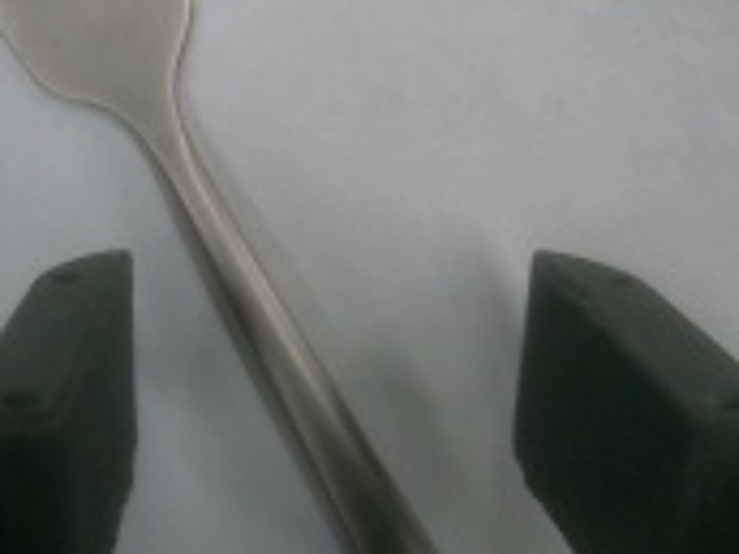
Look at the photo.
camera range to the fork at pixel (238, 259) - 11.7 cm
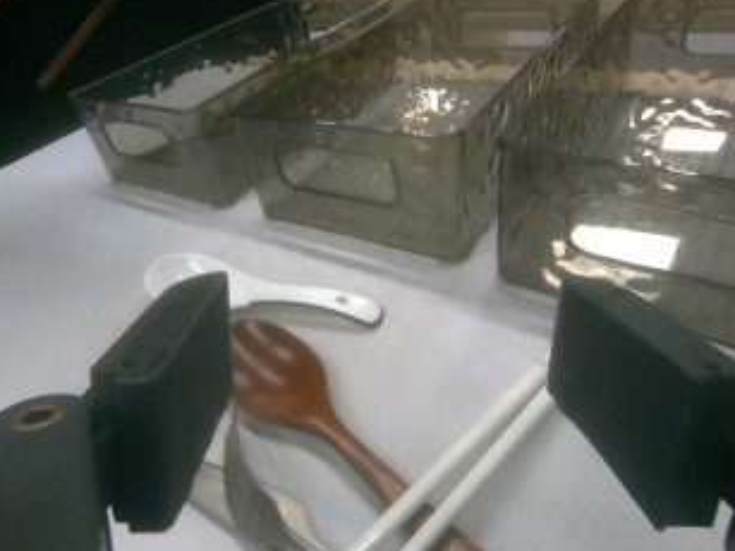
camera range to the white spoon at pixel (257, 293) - 27.7 cm
